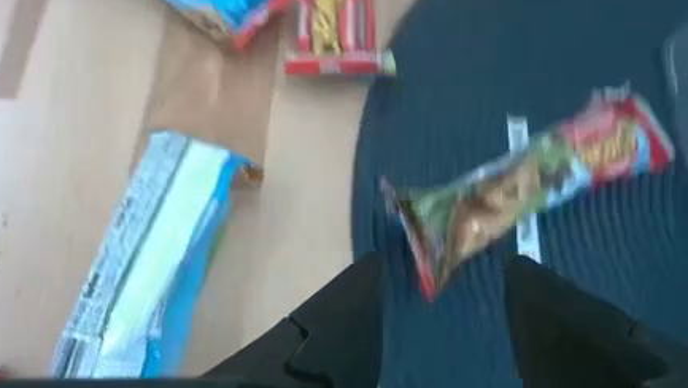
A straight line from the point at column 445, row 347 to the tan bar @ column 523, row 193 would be 60 mm long.
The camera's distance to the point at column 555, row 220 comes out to 196 mm.
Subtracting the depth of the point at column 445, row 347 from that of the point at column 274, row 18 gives 38 mm.
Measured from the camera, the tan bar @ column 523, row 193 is 172 mm away.
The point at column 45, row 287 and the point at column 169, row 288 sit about 46 mm from each other.
